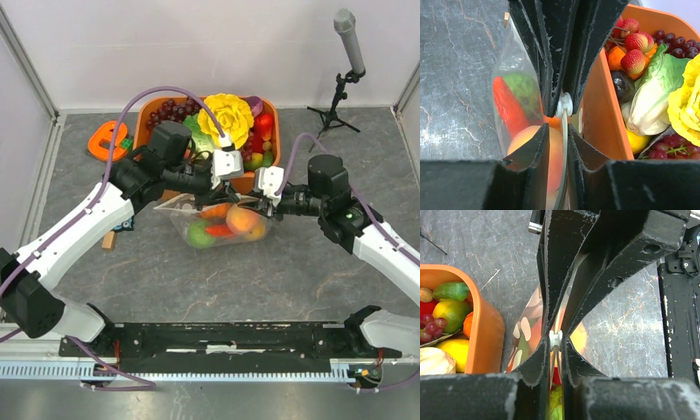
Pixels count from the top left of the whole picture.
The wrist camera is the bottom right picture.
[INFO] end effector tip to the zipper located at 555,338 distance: 0.017 meters
